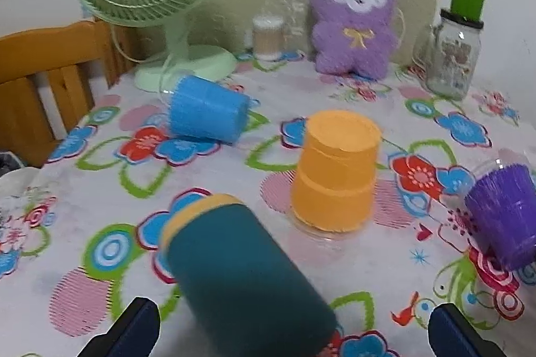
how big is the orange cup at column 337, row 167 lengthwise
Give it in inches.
3.6
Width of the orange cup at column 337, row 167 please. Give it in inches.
2.2
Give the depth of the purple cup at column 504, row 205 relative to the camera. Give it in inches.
8.5
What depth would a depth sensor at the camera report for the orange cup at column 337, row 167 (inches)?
8.4
